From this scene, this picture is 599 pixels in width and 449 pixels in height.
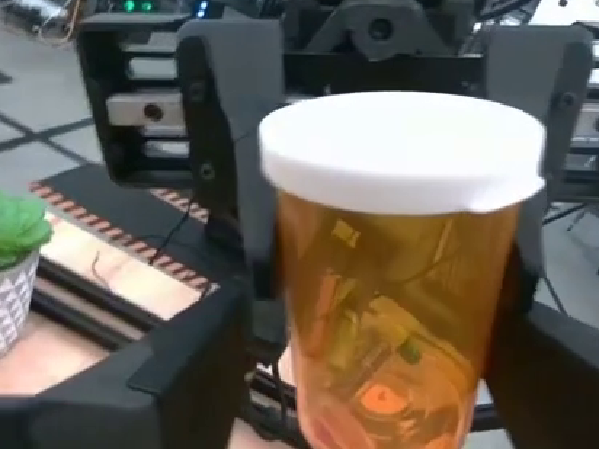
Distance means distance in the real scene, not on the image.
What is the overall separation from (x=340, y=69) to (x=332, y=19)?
0.59 inches

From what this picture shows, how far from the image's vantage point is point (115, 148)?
15.8 centimetres

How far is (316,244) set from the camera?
0.071 m

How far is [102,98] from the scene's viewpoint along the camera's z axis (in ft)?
0.487

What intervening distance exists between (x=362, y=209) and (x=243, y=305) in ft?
0.140

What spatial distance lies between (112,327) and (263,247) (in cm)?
57.8

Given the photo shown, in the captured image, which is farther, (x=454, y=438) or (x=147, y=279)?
(x=147, y=279)

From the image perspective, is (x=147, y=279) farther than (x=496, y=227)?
Yes

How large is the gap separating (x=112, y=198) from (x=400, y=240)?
95.82 inches

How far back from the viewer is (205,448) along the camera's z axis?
3.09 inches

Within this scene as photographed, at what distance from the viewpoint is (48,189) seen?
2169mm

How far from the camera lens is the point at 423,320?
0.072m

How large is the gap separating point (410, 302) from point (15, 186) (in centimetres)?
239.6

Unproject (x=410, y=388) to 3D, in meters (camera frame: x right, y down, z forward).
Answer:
(0.019, 0.028, 0.079)

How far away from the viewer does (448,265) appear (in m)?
0.068

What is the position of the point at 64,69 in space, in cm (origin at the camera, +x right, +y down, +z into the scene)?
(-166.5, -110.6, 337.0)

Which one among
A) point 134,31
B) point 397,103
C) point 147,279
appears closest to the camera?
point 397,103

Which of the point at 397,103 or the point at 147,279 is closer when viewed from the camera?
the point at 397,103

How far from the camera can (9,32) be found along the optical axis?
11.392 ft

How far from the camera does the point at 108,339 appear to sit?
583 millimetres

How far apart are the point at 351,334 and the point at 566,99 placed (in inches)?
3.65

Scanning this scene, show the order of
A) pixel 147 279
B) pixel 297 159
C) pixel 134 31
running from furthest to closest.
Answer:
pixel 147 279
pixel 134 31
pixel 297 159

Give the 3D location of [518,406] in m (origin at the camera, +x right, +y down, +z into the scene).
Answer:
(0.039, 0.032, 0.083)
